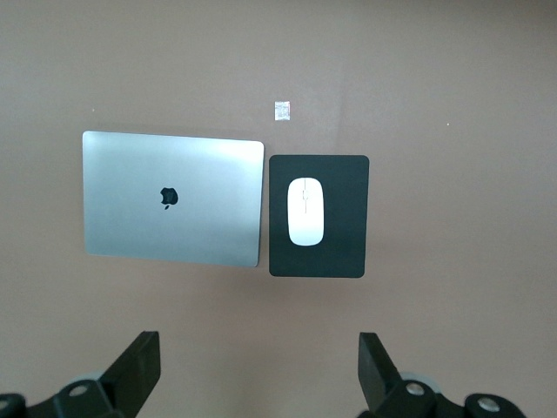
**Question:** What's the remaining forward stroke to the small pale scrap @ <281, 106>, in inches? Leave out the unit.
**Answer:** 15.6

**Question:** Is the small pale scrap @ <281, 106> left or right of the robot hand?
**Answer:** right

**Question:** if the hand moves 20 inches straight ahead, does it still fall short of the mouse @ <305, 189>
**Answer:** No

**Question:** Is the closest approach of the TCP's axis to the mouse @ <305, 189> within 1.5 inches?
**Answer:** No

**Question:** Where does the laptop @ <167, 198> sit, left or right, with respect to the gripper?
**Answer:** left

**Question:** Along the approach direction, how far must the gripper still advance to reach the laptop @ <167, 198>, in inches? Leave out the unit.
**Answer:** 16.0

**Question:** Using the camera on the wrist, should the hand be nudged up or down to point right at the laptop @ <167, 198>?
**Answer:** up

